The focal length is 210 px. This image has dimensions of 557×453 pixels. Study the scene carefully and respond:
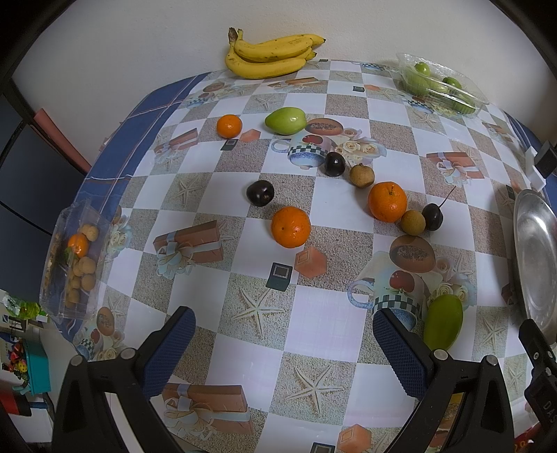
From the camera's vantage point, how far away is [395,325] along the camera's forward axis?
3.29 inches

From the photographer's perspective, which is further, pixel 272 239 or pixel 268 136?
pixel 268 136

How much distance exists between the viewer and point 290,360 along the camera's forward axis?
17.2cm

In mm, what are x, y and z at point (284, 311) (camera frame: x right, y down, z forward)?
(2, 60, 189)

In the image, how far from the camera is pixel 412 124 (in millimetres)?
244

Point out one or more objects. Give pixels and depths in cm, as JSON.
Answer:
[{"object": "patterned worktop", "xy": [323, 313], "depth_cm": 18.2}, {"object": "green fruit", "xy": [442, 320], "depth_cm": 13.5}]

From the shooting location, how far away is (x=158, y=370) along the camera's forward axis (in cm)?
6.4

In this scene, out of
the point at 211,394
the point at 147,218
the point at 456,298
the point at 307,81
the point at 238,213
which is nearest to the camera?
the point at 456,298

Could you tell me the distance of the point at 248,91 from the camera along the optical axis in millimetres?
332

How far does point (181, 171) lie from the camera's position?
279mm

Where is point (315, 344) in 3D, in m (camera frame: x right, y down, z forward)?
(0.029, 0.087, 0.174)

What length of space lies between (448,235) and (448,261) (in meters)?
0.031

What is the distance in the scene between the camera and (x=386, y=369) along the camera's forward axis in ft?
0.502

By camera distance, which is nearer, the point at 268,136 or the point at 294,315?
the point at 294,315

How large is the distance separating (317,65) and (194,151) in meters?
0.337

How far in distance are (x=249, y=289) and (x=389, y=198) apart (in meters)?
0.157

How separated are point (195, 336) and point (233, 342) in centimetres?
4.3

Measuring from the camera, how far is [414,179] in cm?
21.5
